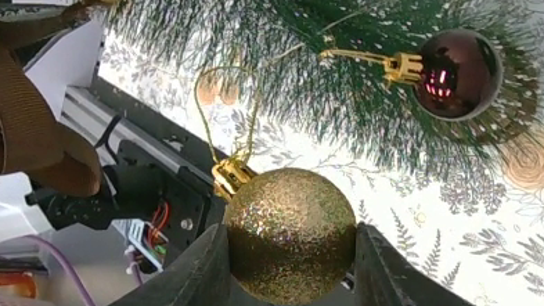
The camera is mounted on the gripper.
- Is the claim 'the dark red bauble at (458, 87) is nearer the camera than the gold glitter bauble at (288, 219)' false?
- yes
- Cutting a taut straight cable from the camera to each object, which object, the dark red bauble at (458, 87) or the gold glitter bauble at (288, 219), gets the longer cable?
- the dark red bauble
- If a tool sweeps the gold glitter bauble at (288, 219) rightward in the camera image, does the gold glitter bauble at (288, 219) get closer to the dark red bauble at (458, 87)?
- yes
- From the camera's view, does putting your hand on the right side of the gold glitter bauble at (288, 219) and pushing move the gold glitter bauble at (288, 219) toward the dark red bauble at (458, 87)?
- no
